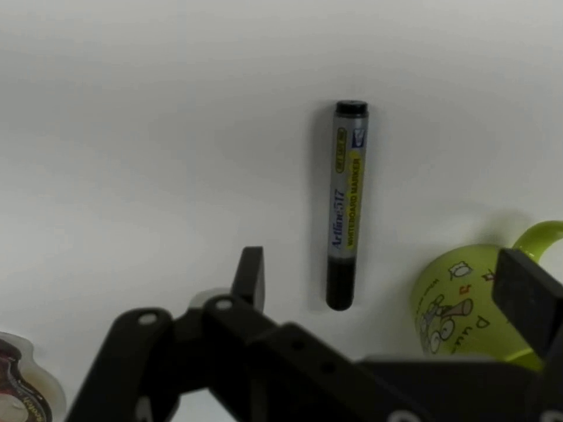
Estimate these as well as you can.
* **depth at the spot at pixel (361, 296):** 28.0 centimetres
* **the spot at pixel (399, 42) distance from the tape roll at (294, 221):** not in frame
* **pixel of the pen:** (346, 200)
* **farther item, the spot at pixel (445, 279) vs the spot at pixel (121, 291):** the spot at pixel (121, 291)
